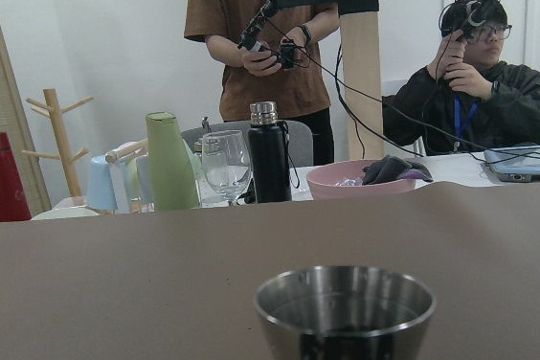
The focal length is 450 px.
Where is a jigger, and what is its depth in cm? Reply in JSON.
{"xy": [343, 326], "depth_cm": 13.2}
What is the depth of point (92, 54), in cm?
238.0
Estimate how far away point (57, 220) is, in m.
0.650
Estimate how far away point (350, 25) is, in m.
1.107
